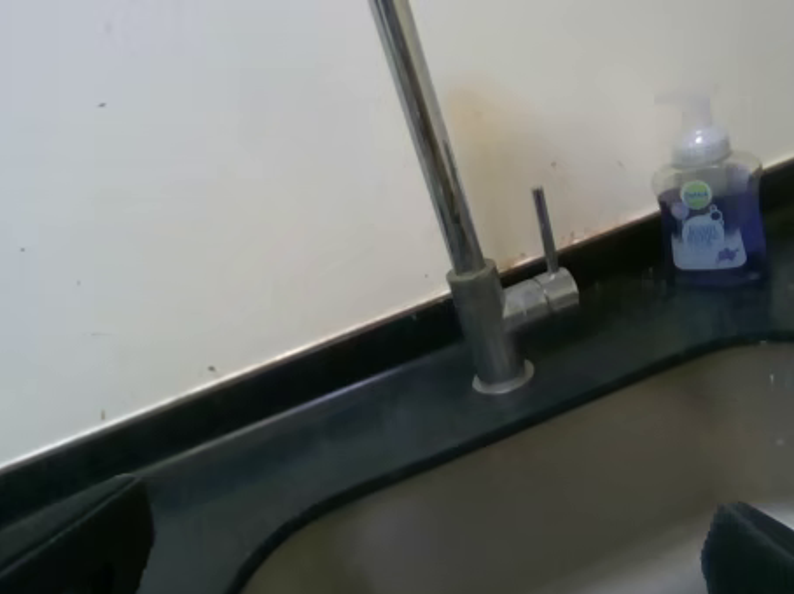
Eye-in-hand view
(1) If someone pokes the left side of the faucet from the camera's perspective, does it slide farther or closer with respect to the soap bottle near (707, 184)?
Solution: Closer.
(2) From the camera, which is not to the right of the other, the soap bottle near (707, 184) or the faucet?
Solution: The faucet.
